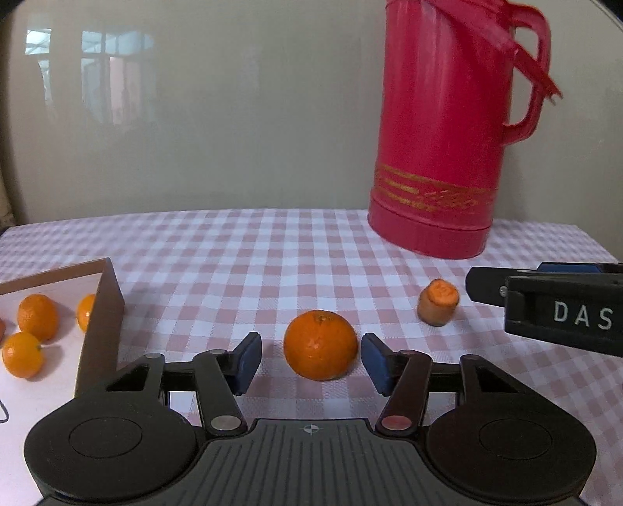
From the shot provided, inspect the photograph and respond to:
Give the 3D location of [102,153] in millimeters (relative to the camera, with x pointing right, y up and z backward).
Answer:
(-330, 183, -346)

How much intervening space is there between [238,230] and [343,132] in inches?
7.42

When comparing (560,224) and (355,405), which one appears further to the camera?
(560,224)

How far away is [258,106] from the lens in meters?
0.333

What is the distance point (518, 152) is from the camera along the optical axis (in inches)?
13.88

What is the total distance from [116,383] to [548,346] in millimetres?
276

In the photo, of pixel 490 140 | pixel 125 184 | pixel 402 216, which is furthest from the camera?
pixel 125 184

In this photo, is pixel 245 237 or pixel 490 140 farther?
pixel 245 237

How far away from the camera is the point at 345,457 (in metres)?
0.050

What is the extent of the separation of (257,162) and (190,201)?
0.389 ft

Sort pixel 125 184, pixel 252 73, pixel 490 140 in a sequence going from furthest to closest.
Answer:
pixel 125 184 > pixel 252 73 > pixel 490 140

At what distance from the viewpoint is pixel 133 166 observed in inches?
14.32

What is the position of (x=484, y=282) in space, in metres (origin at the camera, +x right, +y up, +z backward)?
(0.092, -0.008, -0.136)

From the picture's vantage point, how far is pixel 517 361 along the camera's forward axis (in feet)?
0.542

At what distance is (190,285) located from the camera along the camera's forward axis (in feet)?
0.763

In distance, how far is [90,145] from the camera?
13.22 inches

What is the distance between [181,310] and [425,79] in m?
0.288

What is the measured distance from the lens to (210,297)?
0.221 metres

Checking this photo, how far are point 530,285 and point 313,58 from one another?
0.354 meters

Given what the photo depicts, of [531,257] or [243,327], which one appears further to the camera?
[531,257]

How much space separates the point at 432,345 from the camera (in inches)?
7.26

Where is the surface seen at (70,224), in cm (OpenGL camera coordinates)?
(-38.0, 7.0, -33.8)

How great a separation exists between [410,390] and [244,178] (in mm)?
371
